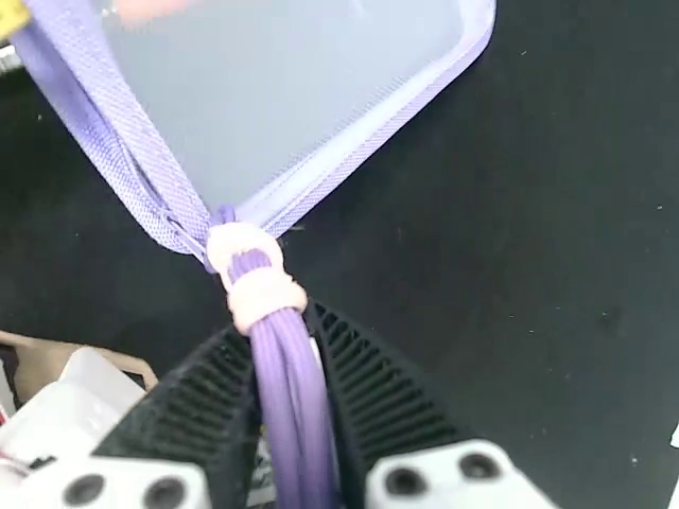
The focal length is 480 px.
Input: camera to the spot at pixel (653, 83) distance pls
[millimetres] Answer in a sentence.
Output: The camera is separated from the spot at pixel (653, 83) by 304mm.
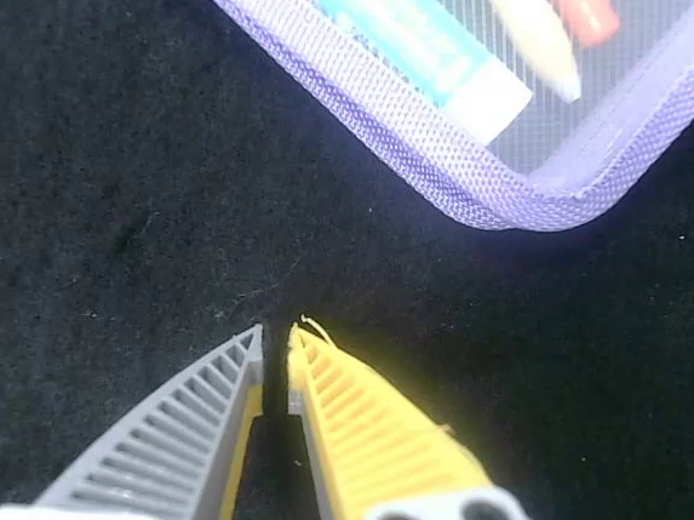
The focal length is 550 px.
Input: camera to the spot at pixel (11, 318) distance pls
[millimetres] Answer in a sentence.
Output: The camera is separated from the spot at pixel (11, 318) by 130mm.
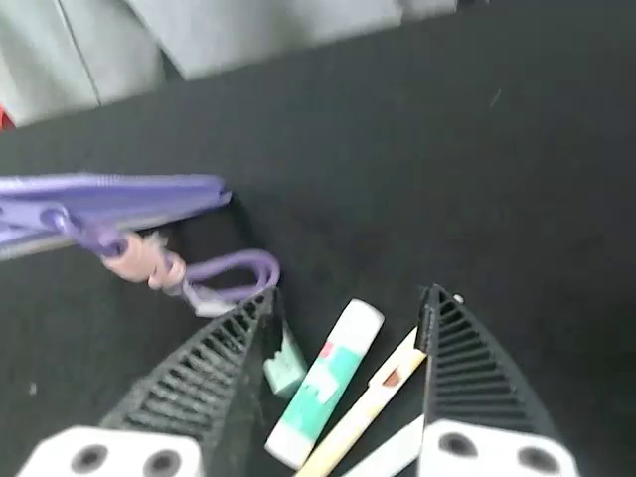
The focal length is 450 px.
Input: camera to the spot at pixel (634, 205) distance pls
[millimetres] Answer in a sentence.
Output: The camera is separated from the spot at pixel (634, 205) by 224mm.
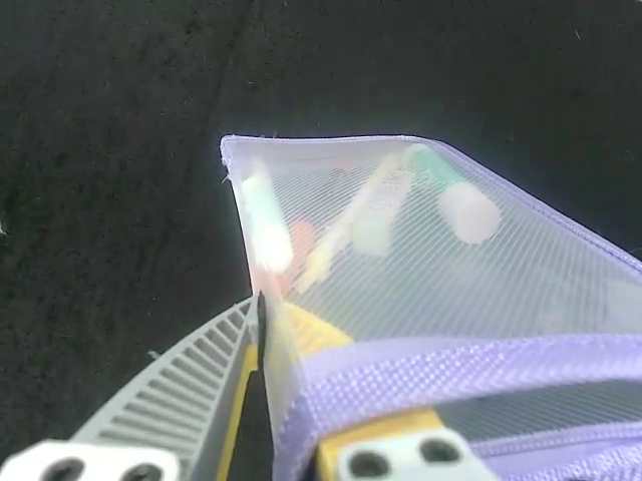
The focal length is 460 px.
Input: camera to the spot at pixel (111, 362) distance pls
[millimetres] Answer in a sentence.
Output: The camera is separated from the spot at pixel (111, 362) by 255mm.
